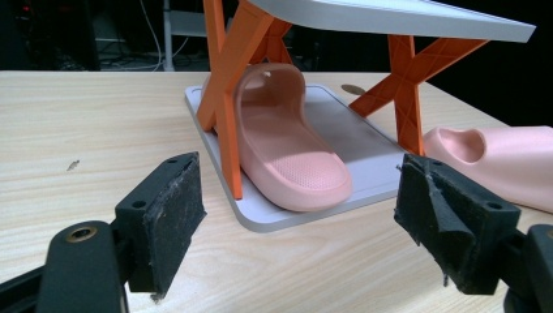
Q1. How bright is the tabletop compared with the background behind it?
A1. Bright tabletop, dark background

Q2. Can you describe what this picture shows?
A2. A robot's black gripper is in front of a small grey and orange rack on a light wooden table, with one pink shoe on the rack's lower shelf and another pink item on the table to the right.

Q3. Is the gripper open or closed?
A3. The gripper is open, with its two jaws spread apart.

Q4. Which is the more distant of the rack at (361, 154) and pixel (243, 138)?
A4. The rack at (361, 154).

